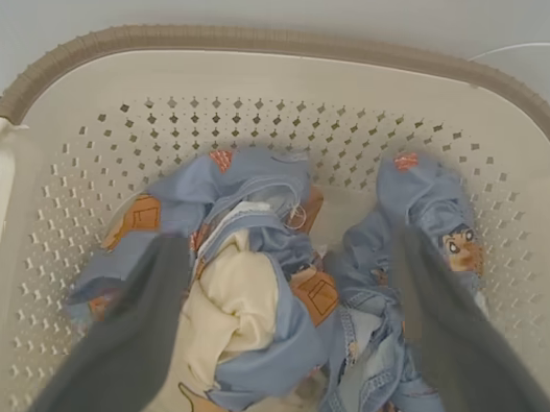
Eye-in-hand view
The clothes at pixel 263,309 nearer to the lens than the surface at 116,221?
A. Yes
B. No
A
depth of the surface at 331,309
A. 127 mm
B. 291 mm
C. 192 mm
B
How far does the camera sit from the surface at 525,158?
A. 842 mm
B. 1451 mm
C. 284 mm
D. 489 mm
C
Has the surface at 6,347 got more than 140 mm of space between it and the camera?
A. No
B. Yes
B
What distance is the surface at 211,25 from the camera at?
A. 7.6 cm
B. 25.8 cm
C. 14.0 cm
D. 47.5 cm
B
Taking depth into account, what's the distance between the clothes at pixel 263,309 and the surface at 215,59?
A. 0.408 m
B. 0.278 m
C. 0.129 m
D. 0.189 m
C
